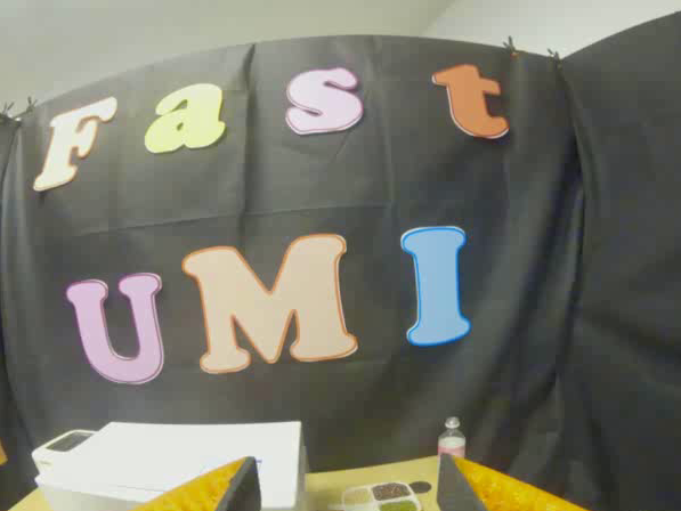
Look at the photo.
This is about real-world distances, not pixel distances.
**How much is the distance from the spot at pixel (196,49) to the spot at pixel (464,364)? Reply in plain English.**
It's about 126 cm.

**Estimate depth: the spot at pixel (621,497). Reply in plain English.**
Looks like 51 cm.

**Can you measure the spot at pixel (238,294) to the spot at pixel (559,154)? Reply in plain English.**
That's roughly 94 cm.

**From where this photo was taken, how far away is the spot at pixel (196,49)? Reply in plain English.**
That's 88 cm.

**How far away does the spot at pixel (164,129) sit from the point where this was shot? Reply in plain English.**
Estimated at 81 cm.

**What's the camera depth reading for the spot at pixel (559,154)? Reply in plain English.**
I'd estimate 86 cm.

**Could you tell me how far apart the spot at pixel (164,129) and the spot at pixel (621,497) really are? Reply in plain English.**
My estimate is 161 cm.

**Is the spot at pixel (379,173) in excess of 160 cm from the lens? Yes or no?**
No

